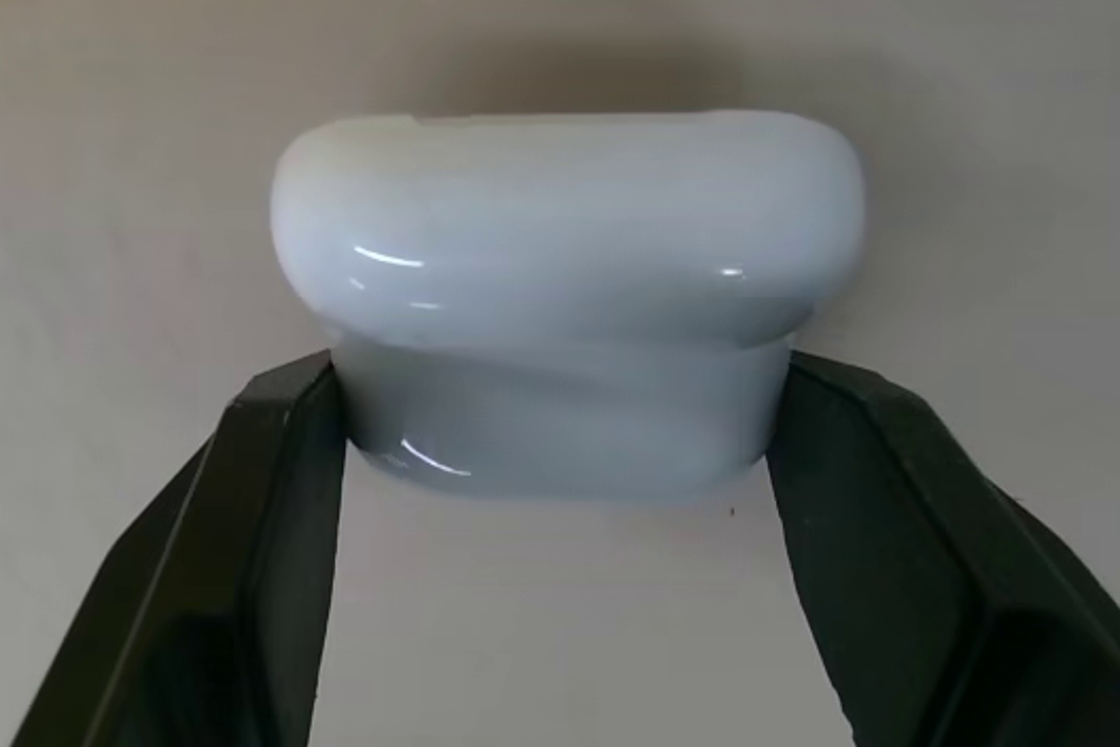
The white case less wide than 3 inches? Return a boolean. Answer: True
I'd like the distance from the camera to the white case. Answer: ~3.0 inches
